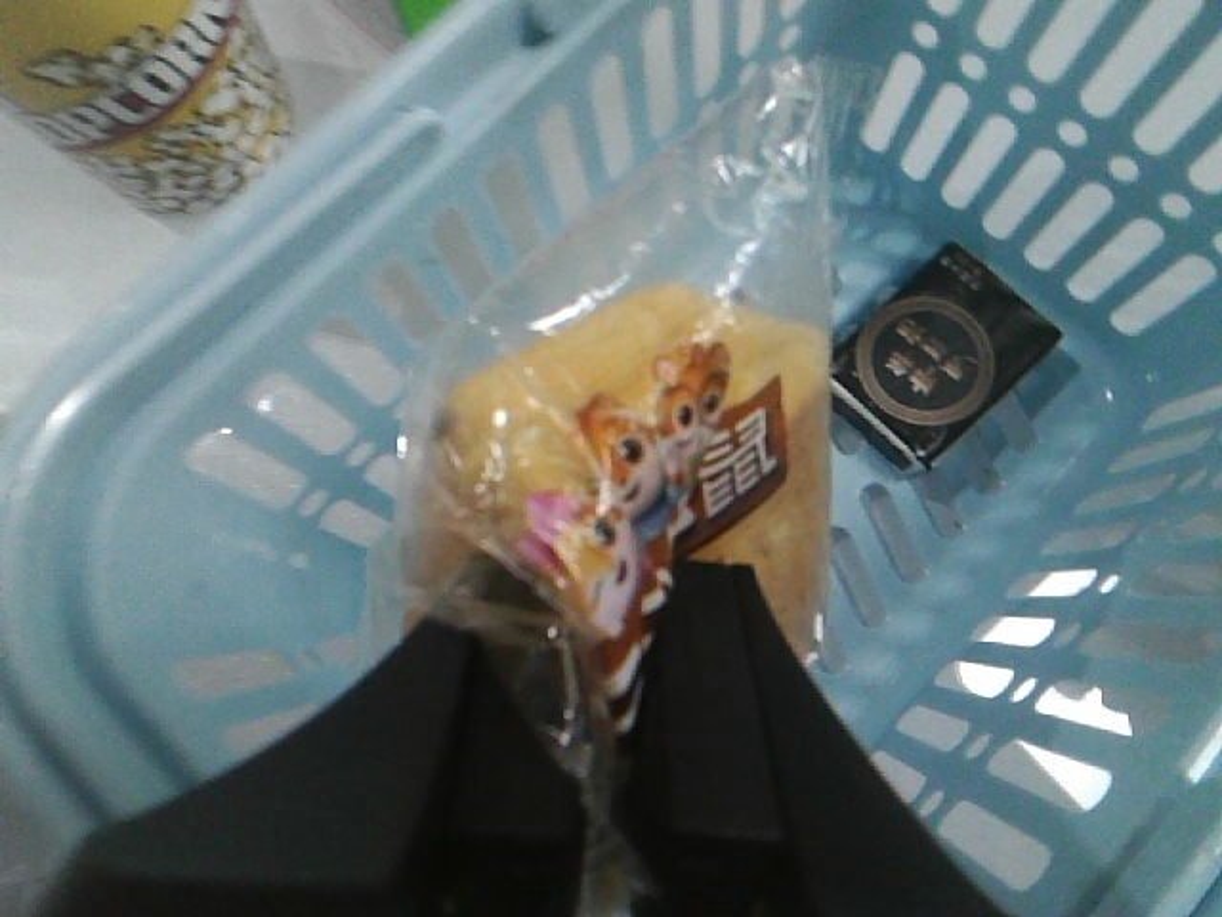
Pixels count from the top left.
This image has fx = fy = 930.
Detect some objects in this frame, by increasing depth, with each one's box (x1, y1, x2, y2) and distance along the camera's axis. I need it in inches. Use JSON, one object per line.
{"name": "small black box", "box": [832, 245, 1062, 470], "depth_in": 13.2}
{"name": "yellow paper cup", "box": [0, 0, 292, 214], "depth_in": 13.5}
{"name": "blue plastic basket", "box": [0, 0, 1222, 917], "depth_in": 15.0}

